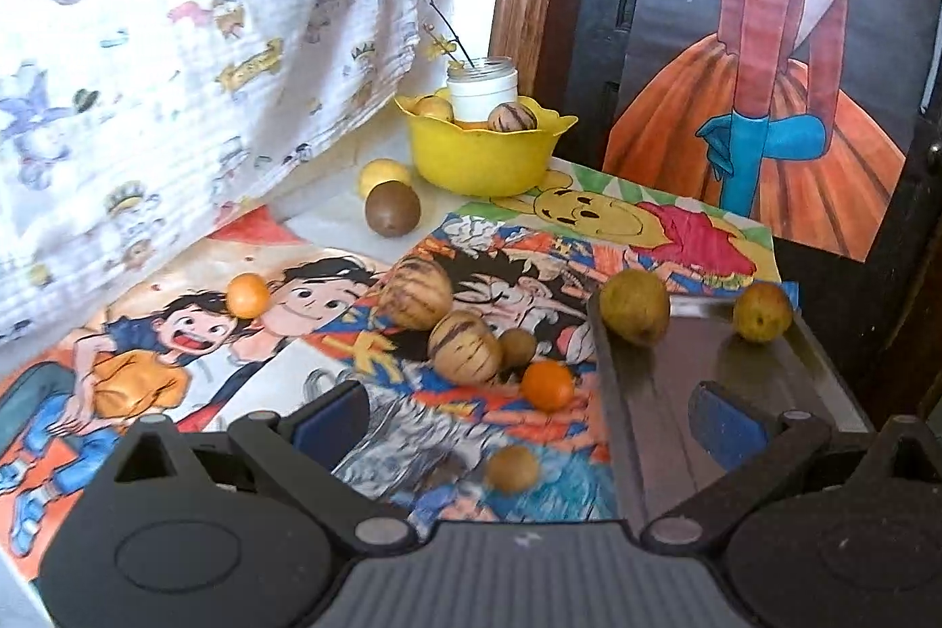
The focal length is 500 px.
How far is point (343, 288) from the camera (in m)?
0.392
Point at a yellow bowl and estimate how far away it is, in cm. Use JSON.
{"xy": [462, 161], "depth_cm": 54.6}
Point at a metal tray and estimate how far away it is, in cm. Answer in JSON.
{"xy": [658, 464], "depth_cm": 28.0}
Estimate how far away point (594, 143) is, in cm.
94.1
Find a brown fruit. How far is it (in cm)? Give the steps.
Position in the image: (391, 207)
Endpoints: (365, 215), (419, 202)
Span in the image = √((419 - 365)² + (215 - 202)²) = 56 px
Actual span ≈ 5.5 cm
Distance = focal length × actual span / span in the image = 500 × 5.5 / 56 = 49.1 cm
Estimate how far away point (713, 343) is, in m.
0.400
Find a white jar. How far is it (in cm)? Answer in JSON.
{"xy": [485, 86], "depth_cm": 53.3}
